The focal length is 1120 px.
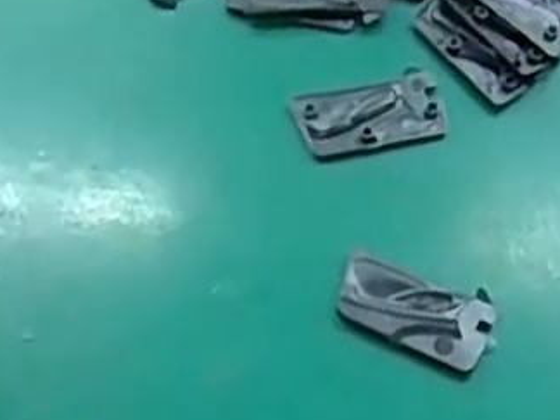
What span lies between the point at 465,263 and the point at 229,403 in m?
0.059

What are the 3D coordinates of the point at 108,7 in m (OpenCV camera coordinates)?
(-0.042, -0.049, 0.279)

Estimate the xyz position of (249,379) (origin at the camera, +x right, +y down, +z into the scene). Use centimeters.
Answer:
(-0.6, 3.6, 23.7)

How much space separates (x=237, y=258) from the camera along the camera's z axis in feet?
0.813

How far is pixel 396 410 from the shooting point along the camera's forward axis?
23.2 cm

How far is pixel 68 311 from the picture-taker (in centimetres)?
24.6

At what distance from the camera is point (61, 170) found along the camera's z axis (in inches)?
10.29

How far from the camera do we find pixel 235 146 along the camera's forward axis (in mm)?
261

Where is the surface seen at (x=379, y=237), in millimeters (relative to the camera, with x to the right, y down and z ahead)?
(22, 6, 247)

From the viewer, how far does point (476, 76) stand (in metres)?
0.261

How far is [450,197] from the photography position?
25.2cm

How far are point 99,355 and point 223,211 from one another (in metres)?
0.042

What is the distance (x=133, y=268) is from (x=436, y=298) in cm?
6.7

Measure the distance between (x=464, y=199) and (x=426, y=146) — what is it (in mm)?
16

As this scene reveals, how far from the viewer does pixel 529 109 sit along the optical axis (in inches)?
10.21

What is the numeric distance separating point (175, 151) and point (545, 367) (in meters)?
0.097

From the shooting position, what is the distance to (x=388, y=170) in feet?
0.838

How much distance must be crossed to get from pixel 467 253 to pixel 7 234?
0.336ft
